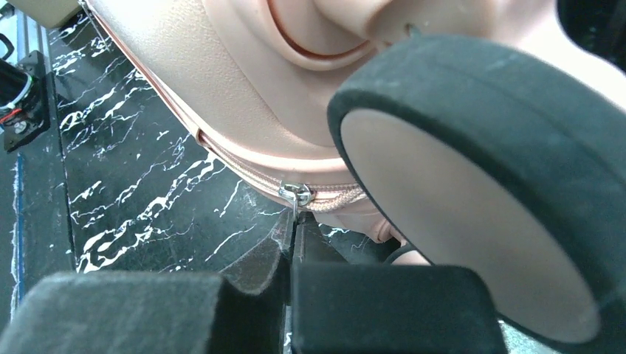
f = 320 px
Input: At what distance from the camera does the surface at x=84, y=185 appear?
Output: The surface at x=84, y=185 sits 35.7 centimetres from the camera.
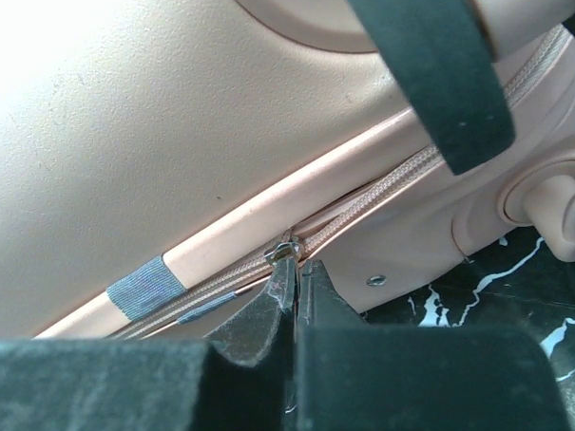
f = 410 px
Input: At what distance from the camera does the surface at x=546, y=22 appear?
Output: The surface at x=546, y=22 sits 7.5 centimetres from the camera.
